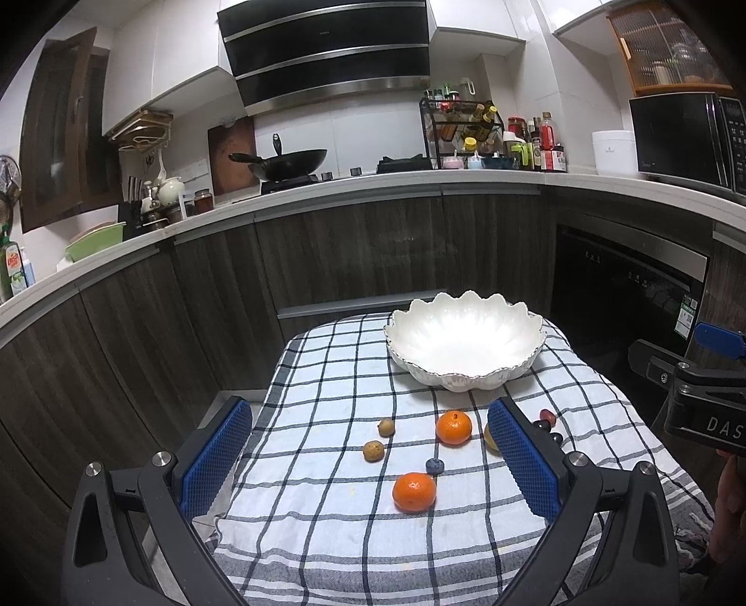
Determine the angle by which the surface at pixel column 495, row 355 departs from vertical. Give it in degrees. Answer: 87
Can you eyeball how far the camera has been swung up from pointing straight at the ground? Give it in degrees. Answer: 68
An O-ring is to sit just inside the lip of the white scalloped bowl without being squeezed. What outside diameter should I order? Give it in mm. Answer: 270
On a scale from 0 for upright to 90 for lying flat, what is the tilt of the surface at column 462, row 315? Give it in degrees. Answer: 43
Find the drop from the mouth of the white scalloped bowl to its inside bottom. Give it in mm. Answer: 61
